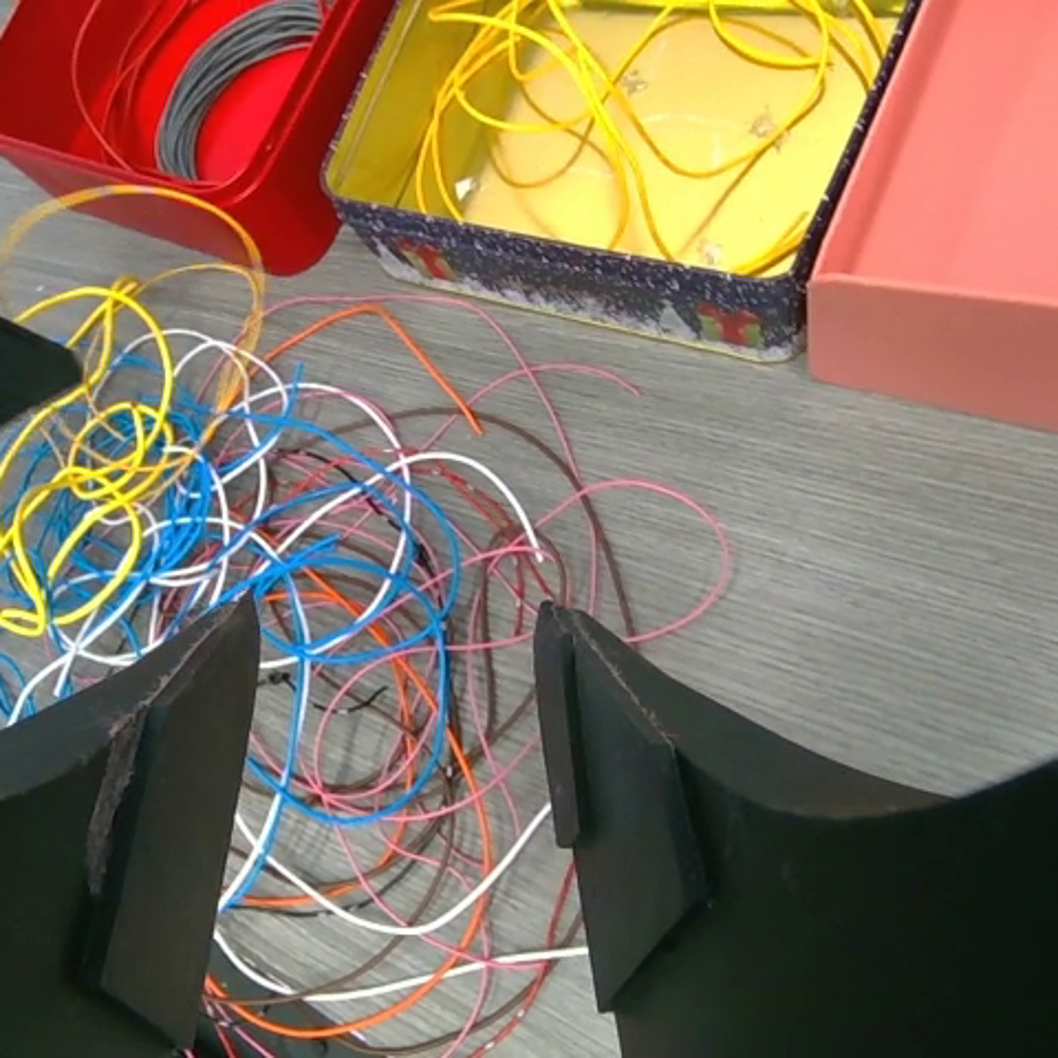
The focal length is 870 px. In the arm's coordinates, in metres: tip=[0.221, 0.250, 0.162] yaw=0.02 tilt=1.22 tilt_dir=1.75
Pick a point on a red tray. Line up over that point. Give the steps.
Red tray: pixel (29, 100)
Where the gripper would land: (590, 713)
Gap right in the image ≈ -0.245 m
Gap up in the image ≈ 0.296 m
Image right, in the arm's axes = (cos(yaw), sin(yaw)) = (cos(0.02), sin(0.02)) = (1.000, 0.020)
Image up, in the arm's axes = (-sin(yaw), cos(yaw)) = (-0.020, 1.000)
Move = gap right × image right + gap up × image up = -0.245 × (1.000, 0.020) + 0.296 × (-0.020, 1.000) = (-0.251, 0.291) m
New position = tip + move = (0.221, 0.250) + (-0.251, 0.291) = (-0.030, 0.541) m
Length of the move = √((-0.251)² + 0.291²) = 0.384 m
Lined up before the move (within 0.02 m)? 0.384 ≥ 0.02, so no
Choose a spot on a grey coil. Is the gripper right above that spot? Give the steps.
Grey coil: pixel (221, 54)
Where the gripper would land: (590, 713)
Gap right in the image ≈ -0.151 m
Gap up in the image ≈ 0.308 m
Image right, in the arm's axes = (cos(yaw), sin(yaw)) = (cos(0.02), sin(0.02)) = (1.000, 0.020)
Image up, in the arm's axes = (-sin(yaw), cos(yaw)) = (-0.020, 1.000)
Move = gap right × image right + gap up × image up = -0.151 × (1.000, 0.020) + 0.308 × (-0.020, 1.000) = (-0.157, 0.305) m
New position = tip + move = (0.221, 0.250) + (-0.157, 0.305) = (0.064, 0.555) m
Length of the move = √((-0.157)² + 0.305²) = 0.343 m
Lined up (within 0.02 m)? 0.343 ≥ 0.02, so no
